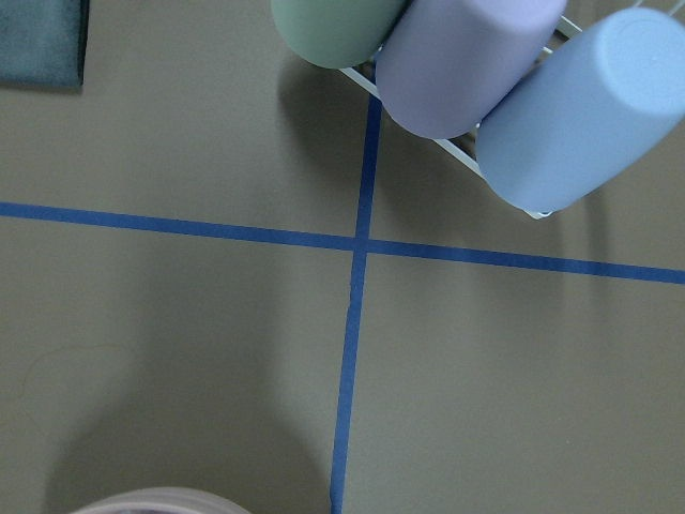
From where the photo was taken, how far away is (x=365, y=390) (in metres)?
0.359

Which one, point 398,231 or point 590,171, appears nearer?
point 590,171

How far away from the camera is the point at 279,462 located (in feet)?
1.162

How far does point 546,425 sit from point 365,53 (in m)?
0.288

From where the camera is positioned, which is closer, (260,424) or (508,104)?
(508,104)

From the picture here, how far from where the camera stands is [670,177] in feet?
1.228

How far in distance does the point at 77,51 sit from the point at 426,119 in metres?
0.256

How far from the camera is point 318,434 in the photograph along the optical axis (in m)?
0.356

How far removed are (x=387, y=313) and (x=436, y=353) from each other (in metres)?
0.046

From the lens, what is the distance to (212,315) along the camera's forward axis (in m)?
0.358

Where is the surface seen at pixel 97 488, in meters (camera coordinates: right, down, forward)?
(-0.174, 0.165, 0.349)

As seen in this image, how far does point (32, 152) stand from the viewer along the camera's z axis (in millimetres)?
360

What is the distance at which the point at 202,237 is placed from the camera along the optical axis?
361 millimetres

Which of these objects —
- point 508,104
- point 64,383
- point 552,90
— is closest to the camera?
point 552,90

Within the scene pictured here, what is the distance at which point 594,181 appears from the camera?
0.258 m

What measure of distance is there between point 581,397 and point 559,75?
24.2 cm

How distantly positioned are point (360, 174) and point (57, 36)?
238 mm

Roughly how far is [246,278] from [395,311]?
0.365 ft

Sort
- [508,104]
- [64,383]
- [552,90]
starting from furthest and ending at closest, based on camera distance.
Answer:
[64,383] → [508,104] → [552,90]

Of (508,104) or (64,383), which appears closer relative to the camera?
(508,104)

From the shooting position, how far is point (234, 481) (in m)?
0.352

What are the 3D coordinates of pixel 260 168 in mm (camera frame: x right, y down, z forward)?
(-61, -64, 365)

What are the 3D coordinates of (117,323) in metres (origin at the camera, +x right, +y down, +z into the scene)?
(-0.163, 0.049, 0.356)
